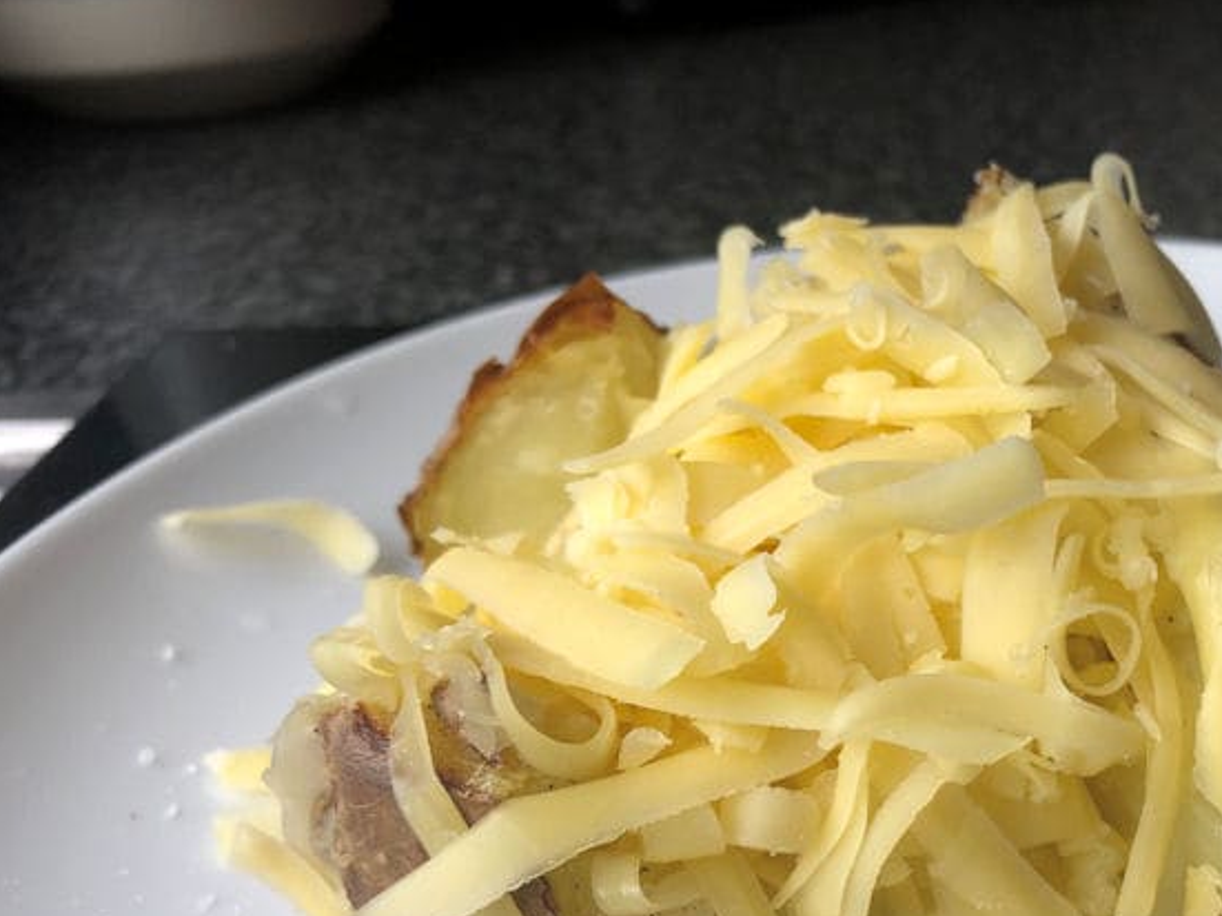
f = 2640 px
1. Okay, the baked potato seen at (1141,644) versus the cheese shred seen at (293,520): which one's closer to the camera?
The baked potato, by the look of it.
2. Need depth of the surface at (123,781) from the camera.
About 11.0 inches from the camera.
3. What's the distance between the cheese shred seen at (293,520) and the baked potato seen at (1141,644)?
They're about 4.9 inches apart.
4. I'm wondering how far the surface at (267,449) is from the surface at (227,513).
Roughly 0.8 inches.
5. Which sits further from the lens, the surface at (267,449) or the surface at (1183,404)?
I think the surface at (267,449).
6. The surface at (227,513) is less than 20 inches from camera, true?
Yes.
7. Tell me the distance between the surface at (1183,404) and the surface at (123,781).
Estimated: 4.7 inches.
